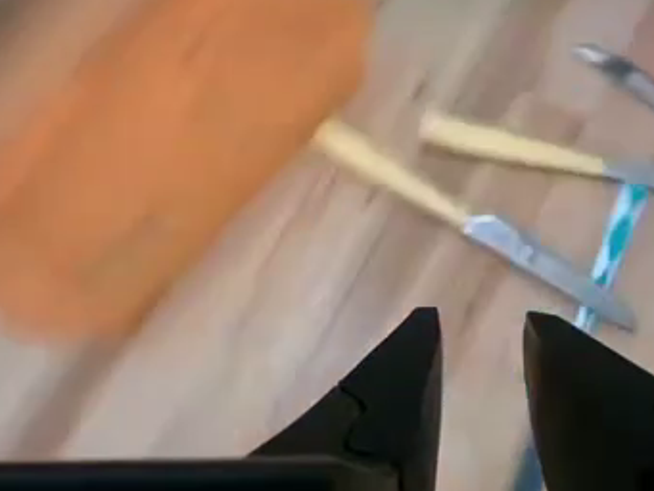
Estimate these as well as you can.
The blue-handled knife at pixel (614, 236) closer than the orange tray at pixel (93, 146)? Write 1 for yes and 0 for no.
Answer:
1
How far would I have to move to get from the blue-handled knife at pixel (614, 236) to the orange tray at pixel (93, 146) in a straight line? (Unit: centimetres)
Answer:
33.8 centimetres.
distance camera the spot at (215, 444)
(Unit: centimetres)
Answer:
36.2 centimetres.
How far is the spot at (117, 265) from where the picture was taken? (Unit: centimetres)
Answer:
40.8 centimetres.
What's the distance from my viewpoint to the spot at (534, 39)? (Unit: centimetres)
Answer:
38.4 centimetres.
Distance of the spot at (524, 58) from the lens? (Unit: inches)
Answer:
15.0 inches.
